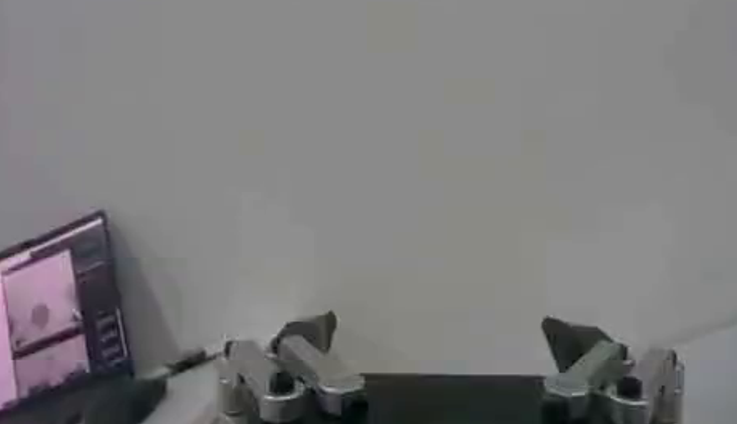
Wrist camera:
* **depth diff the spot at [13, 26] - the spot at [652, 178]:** 19.6 centimetres
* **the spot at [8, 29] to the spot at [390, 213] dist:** 63.8 centimetres
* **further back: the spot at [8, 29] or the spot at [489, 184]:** the spot at [8, 29]
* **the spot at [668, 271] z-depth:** 64.0 centimetres
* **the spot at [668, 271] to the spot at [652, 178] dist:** 12.1 centimetres
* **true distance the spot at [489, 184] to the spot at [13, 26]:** 74.1 centimetres
